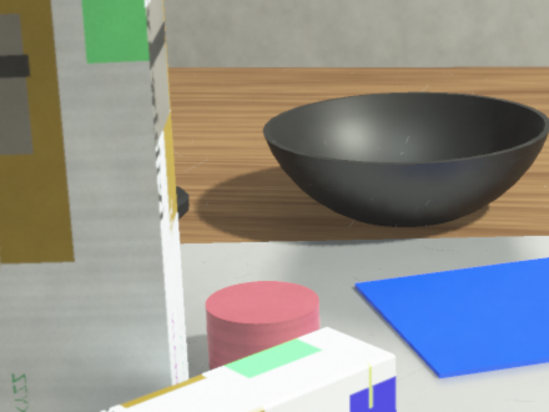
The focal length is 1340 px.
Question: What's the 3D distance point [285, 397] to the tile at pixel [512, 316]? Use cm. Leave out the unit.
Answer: 24.4

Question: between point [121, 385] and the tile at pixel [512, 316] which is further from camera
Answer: tile at pixel [512, 316]

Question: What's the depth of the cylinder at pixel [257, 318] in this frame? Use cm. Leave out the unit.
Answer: 49.6

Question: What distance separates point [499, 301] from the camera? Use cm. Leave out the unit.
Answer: 56.5

